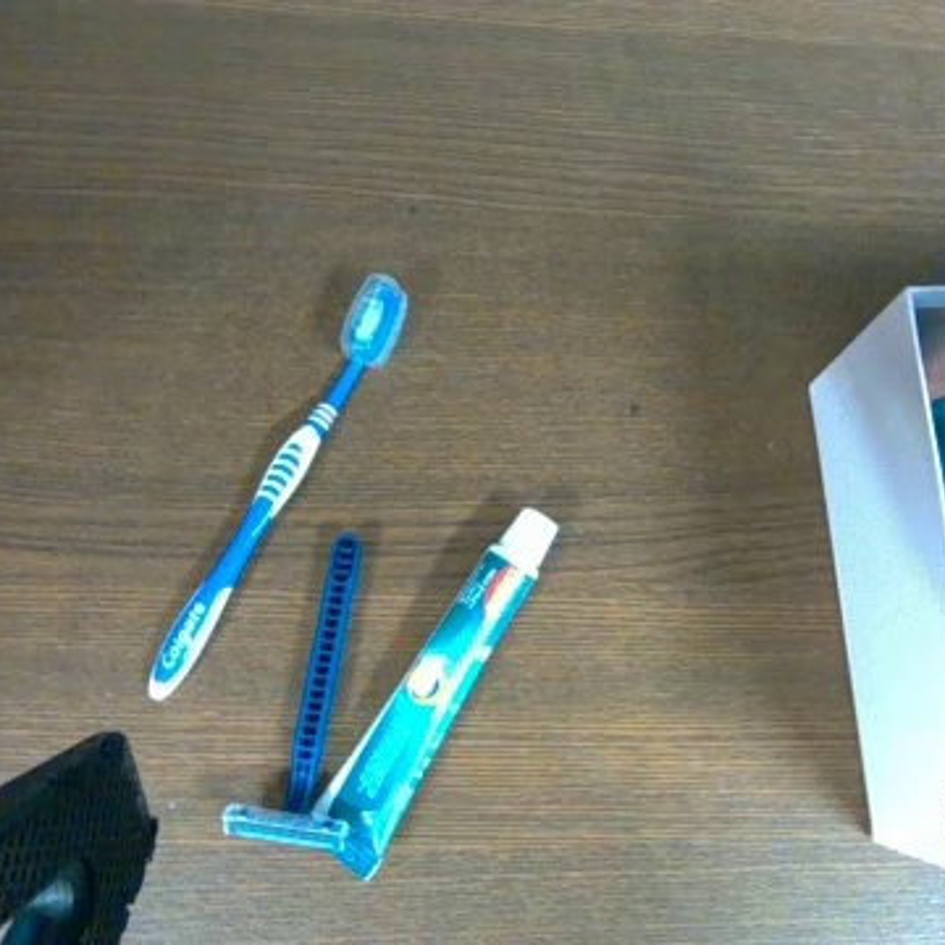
(1) Would a leftward sideways sweep of the gripper, in the camera's view, be the direction that could clip the toothpaste tube?
Solution: yes
(2) From the camera's view, if a tape measure were pulled out from the gripper to reach the toothpaste tube, which way would it extend, left or right?
Solution: left
